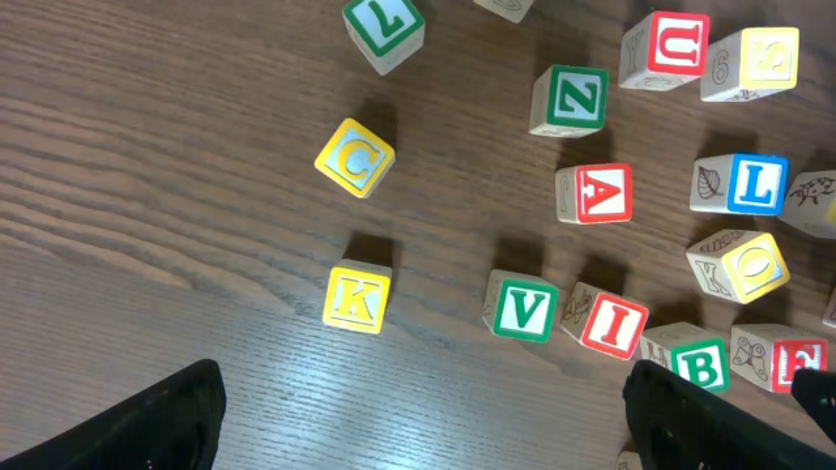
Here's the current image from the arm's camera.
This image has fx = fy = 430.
**Question:** To guard the yellow-faced cube at <355, 161> against a sideways collision with the red-faced cube at <593, 187>, on which side of the yellow-faced cube at <355, 161> should a bumper go, right or left? Answer in JSON.
**Answer:** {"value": "right"}

**Question:** If the yellow-faced cube at <355, 161>'s image x-coordinate (increasing rightward) were mistakenly reported using the red-faced cube at <593, 187>'s, would the value be too large or too small? Answer in JSON.
**Answer:** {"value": "too large"}

